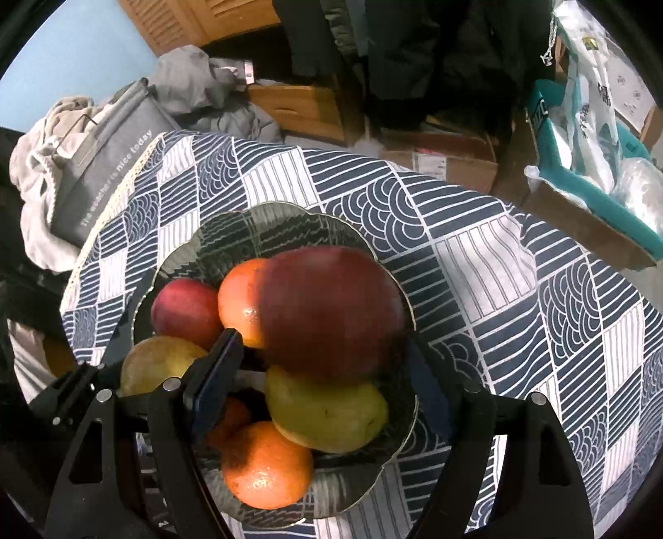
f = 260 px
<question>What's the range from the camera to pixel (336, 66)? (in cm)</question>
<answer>37.1 cm</answer>
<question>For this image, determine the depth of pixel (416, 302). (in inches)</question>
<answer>6.8 in</answer>
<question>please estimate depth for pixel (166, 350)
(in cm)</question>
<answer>12.6 cm</answer>
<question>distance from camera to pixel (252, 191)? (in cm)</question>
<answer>25.7 cm</answer>
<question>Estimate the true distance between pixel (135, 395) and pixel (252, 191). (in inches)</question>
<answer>9.1 in</answer>
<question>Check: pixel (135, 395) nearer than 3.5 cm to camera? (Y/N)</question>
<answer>N</answer>
